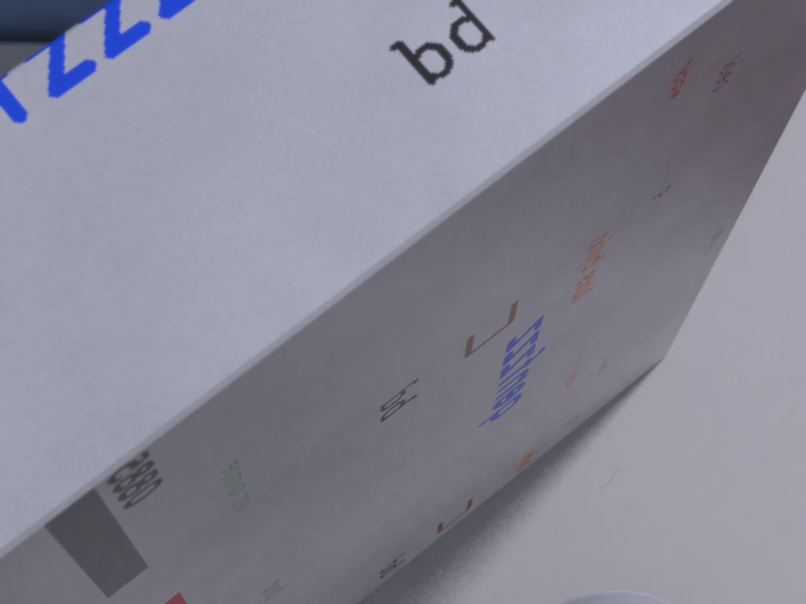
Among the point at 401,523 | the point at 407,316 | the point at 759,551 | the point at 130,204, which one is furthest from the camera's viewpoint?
the point at 759,551

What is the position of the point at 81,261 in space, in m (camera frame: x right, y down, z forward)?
(-0.044, -0.006, 0.264)

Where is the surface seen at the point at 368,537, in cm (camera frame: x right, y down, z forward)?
(-0.8, 5.5, 44.8)

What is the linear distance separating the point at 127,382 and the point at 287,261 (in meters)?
0.03

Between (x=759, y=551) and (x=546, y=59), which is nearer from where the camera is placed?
(x=546, y=59)

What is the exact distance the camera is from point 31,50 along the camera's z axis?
576 millimetres

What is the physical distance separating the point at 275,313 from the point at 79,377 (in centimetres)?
2.8

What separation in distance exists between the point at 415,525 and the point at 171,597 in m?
0.14

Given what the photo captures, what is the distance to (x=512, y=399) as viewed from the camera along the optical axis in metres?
0.43

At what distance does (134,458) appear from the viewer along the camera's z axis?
258mm

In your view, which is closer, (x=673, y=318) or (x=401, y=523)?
(x=401, y=523)

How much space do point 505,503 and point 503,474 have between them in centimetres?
2.1

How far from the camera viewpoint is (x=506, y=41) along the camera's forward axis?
275 mm

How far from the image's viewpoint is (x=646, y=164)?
0.33 metres

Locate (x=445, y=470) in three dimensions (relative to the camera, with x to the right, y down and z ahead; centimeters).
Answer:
(1.0, 3.9, 44.6)

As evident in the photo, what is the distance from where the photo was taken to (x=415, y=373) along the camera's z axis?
1.103ft

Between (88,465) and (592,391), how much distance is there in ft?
0.87

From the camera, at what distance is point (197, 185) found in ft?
0.88

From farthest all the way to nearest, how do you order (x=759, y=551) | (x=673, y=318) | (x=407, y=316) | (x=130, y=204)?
(x=759, y=551)
(x=673, y=318)
(x=407, y=316)
(x=130, y=204)

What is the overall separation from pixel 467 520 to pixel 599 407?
0.05m

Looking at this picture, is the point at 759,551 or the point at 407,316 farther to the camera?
the point at 759,551

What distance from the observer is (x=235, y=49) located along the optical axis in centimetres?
27.4

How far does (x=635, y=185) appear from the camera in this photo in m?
0.34
